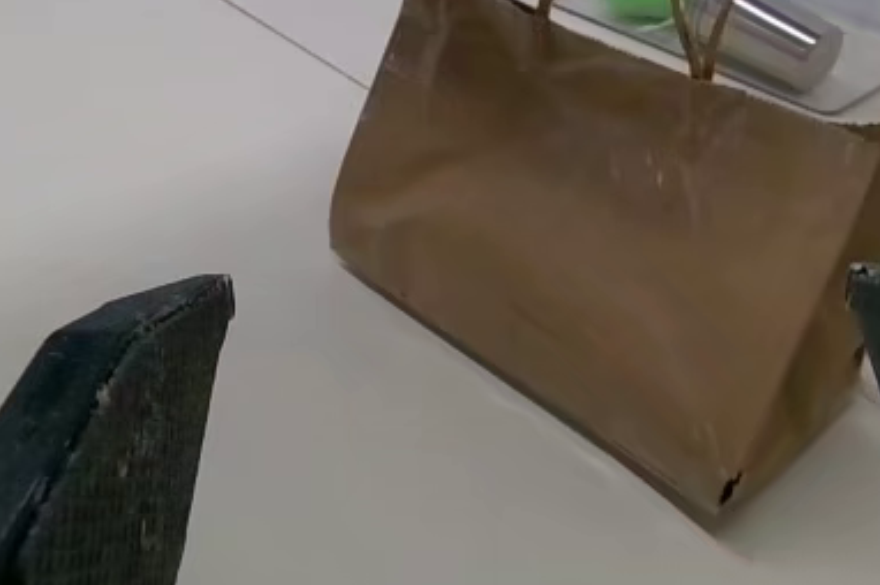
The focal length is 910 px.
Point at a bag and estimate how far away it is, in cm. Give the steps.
Position in the image: (609, 219)
Endpoints: (552, 410), (667, 69)
Span in pixels = √((667 − 552)² + (410 − 69)²) = 360 px
True span ≈ 12.4 cm
Distance = focal length × true span ÷ span in pixels = 910 × 12.4 ÷ 360 = 31.3 cm
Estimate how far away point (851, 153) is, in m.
0.252
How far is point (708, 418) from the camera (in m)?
0.281
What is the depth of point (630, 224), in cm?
29.6
